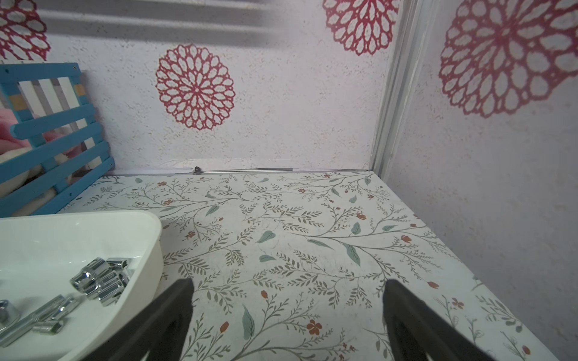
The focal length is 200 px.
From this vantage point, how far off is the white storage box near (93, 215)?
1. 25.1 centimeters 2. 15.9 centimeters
1.
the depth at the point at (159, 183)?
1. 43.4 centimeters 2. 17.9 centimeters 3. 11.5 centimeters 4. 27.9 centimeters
1.
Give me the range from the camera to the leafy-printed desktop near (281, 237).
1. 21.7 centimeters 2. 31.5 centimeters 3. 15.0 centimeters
2.
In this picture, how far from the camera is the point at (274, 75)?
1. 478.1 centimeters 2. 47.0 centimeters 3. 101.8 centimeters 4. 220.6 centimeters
2.
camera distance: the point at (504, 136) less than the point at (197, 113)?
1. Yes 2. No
1.
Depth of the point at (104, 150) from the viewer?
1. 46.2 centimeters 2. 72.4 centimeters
1.
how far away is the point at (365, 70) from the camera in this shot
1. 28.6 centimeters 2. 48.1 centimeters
2.
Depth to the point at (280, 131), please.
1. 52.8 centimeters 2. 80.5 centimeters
1.
